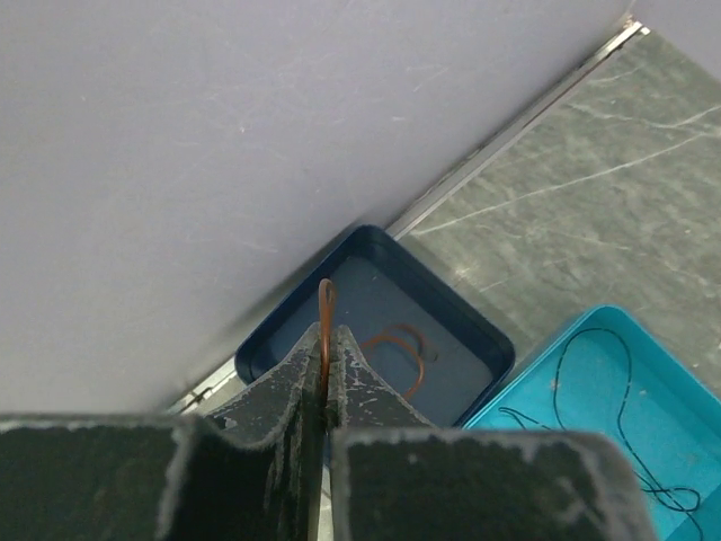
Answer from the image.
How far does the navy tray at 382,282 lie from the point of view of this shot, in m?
0.491 m, roughly.
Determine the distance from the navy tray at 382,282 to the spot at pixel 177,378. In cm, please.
~21.6 cm
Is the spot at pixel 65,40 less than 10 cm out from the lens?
No
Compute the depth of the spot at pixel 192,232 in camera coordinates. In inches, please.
It's about 11.0 in away.
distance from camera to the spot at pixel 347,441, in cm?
3.3 cm, roughly.
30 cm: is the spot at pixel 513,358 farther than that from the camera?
Yes
